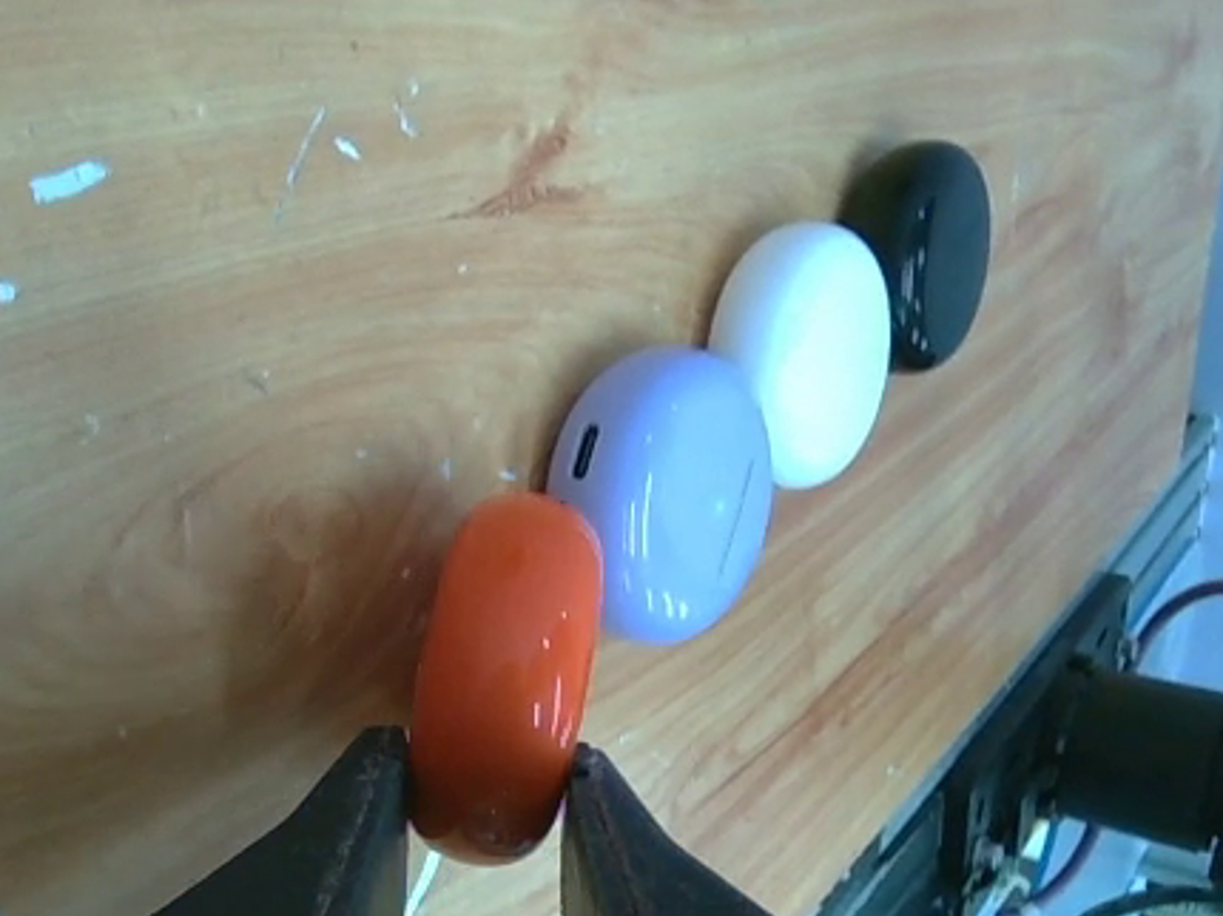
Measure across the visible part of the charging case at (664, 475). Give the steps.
Actual span ≈ 4.7 cm
Opposite edges: (619, 363), (721, 616)
Span in the image = sqrt((721 - 619)^2 + (616 - 363)^2) = 273 px
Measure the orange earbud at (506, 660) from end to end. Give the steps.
Actual span ≈ 4.6 cm
Opposite edges: (466, 860), (540, 495)
Span in the image = sqrt((540 - 466)^2 + (860 - 495)^2) = 372 px
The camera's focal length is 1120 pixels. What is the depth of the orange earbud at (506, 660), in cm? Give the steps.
Distance = focal length * actual span / span in the image = 1120 * 4.6 / 372 = 13.8 cm
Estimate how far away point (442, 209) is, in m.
0.150
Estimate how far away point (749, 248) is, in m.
0.211
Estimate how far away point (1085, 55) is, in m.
0.336
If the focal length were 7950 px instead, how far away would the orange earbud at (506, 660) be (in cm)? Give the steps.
Distance = focal length * actual span / span in the image = 7950 * 4.6 / 372 = 98.3 cm
